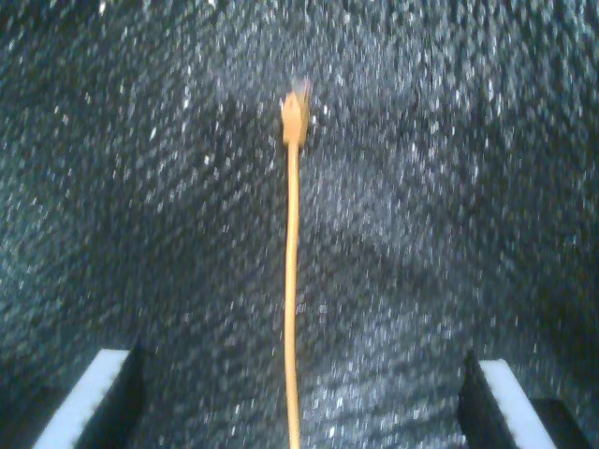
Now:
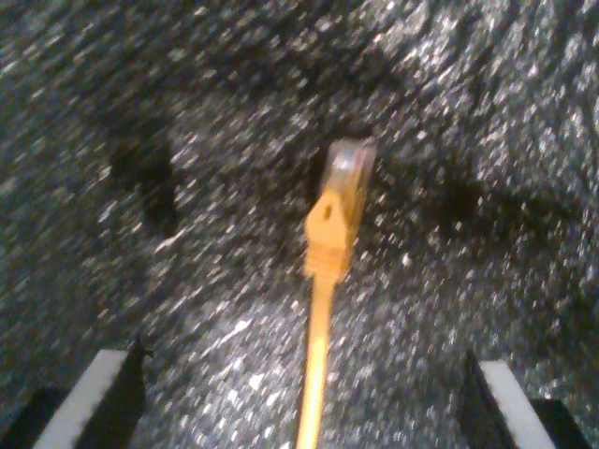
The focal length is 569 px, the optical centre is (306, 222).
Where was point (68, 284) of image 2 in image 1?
[166, 183]
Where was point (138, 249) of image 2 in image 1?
[204, 160]
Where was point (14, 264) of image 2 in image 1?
[139, 172]
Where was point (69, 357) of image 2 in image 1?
[164, 229]
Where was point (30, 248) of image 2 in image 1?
[148, 163]
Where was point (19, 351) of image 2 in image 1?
[136, 226]
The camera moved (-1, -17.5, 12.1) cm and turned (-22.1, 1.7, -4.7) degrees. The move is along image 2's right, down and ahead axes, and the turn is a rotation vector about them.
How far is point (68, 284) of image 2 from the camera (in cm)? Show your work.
Same point in image 1: (166, 183)
Lens distortion: small
Without the rotation = (166, 183) rotated by (22.1, -1.7, 4.7) degrees = (144, -71)
Parallax in y = -71 - 284 = -355 px
Pixels from centre = -71 - 222 = -293 px
Depth = (focal length * move down - pixels from centre * move ahead) / parallax = (569 * (-17.5) - (-293) * 12.1) / (-355) = (-9957.5 - (-3545.3)) / (-355) = -6412.2 / (-355) = 18.1 cm
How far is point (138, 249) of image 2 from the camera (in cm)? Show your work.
Same point in image 1: (204, 160)
Lens distortion: small
Without the rotation = (204, 160) rotated by (22.1, -1.7, 4.7) degrees = (188, -96)
Parallax in y = -96 - 249 = -345 px
Pixels from centre = -96 - 222 = -318 px
Depth = (focal length * move down - pixels from centre * move ahead) / parallax = (569 * (-17.5) - (-318) * 12.1) / (-345) = (-9957.5 - (-3847.8)) / (-345) = -6109.7 / (-345) = 17.7 cm
